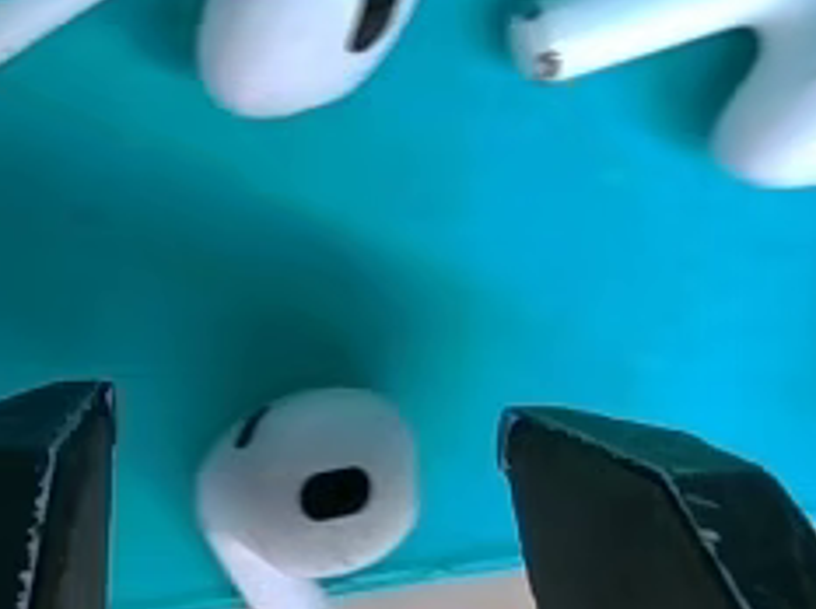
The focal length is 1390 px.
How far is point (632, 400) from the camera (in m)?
0.114
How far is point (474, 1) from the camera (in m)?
0.091
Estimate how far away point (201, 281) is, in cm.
10.1
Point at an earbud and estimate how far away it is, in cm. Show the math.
Location: (288, 36)
Edges: (202, 50), (401, 30)
Apparent size = sqrt((401 - 202)**2 + (50 - 30)**2) = 200 px
Actual size ~ 1.2 cm
Depth = focal length * actual size / apparent size = 1390 * 1.2 / 200 = 8.3 cm
